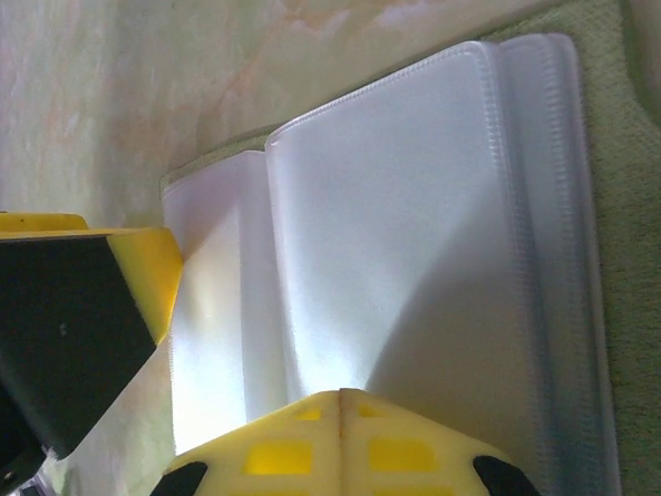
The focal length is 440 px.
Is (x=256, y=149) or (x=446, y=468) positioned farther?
(x=256, y=149)

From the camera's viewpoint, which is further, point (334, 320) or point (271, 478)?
point (334, 320)

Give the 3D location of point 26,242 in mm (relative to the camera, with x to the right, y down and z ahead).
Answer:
(-70, -1, 100)

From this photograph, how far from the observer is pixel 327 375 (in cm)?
11.3

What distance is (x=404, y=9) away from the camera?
0.09 meters

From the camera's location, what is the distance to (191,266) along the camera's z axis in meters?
0.16

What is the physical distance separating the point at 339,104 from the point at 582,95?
5.3cm

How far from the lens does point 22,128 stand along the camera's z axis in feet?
1.11

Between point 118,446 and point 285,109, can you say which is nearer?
point 285,109

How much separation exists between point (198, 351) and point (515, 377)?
4.60 inches

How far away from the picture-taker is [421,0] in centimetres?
9.0

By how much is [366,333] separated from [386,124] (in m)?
0.05

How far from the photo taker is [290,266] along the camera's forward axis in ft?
0.39

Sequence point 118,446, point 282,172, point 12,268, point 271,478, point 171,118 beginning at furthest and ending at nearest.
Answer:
1. point 118,446
2. point 171,118
3. point 282,172
4. point 12,268
5. point 271,478

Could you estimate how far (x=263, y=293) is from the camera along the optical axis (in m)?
0.13

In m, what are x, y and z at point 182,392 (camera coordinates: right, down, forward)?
(-0.059, 0.057, 0.172)

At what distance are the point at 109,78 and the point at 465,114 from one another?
0.19 meters

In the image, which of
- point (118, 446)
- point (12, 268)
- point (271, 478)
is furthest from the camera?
point (118, 446)

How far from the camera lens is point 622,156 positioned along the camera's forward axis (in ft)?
0.22

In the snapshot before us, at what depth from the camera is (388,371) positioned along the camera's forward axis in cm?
9.9

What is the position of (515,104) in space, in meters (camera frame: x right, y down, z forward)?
(0.033, -0.026, 0.076)

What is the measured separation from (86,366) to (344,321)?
67 millimetres

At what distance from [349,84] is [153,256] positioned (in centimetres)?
7.6
